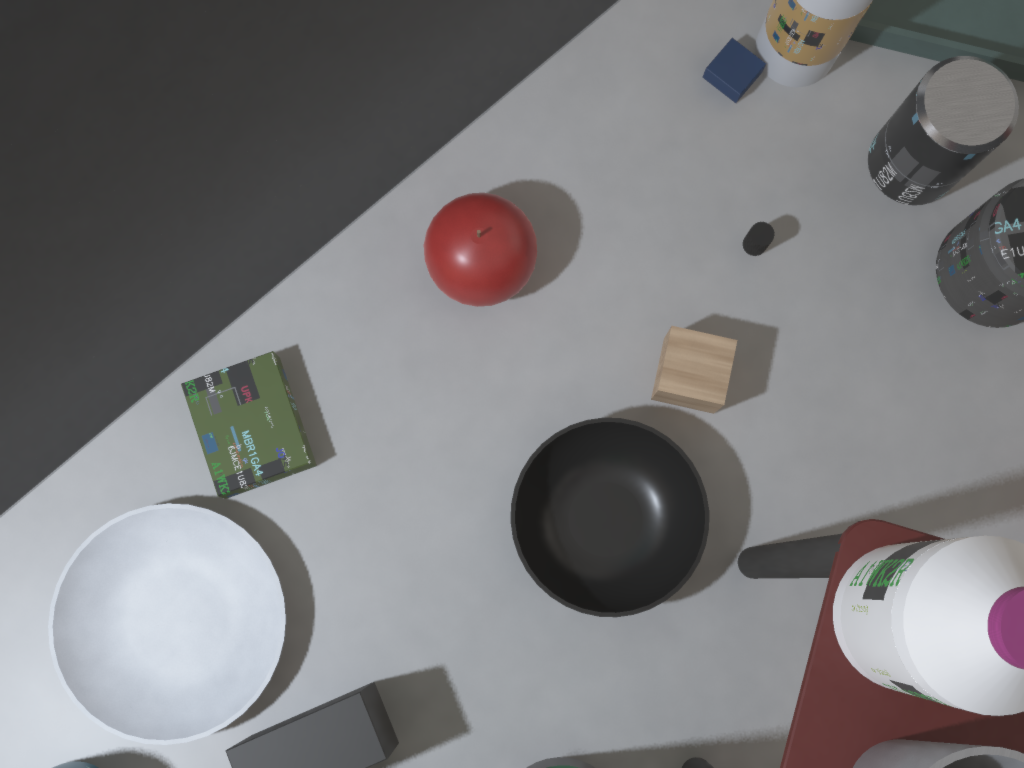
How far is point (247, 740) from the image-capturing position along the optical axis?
0.798 m

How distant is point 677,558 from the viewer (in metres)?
0.870

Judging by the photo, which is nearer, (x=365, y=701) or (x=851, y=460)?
(x=365, y=701)

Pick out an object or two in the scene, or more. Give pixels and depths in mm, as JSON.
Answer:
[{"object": "block", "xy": [694, 370], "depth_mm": 866}, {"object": "can", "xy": [943, 130], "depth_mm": 812}]

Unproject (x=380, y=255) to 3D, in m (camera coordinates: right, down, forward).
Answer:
(-0.096, -0.093, 0.926)

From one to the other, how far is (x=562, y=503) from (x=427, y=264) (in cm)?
19.1

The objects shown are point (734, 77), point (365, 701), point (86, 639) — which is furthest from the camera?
point (734, 77)

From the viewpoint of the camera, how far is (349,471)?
0.902 metres

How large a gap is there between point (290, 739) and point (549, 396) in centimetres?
29.3

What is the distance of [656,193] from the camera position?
93.3cm

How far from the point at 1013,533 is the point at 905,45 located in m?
0.362

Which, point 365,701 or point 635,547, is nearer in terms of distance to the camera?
point 365,701

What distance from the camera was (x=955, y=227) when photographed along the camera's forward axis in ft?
2.970

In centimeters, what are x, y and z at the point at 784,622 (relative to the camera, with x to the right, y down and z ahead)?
(18.9, 16.6, 88.5)

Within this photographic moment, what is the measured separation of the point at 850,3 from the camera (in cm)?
80.9

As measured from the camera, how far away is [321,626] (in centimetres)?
88.5

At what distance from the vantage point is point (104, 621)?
88.0cm

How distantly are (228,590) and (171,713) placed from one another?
8.9 cm
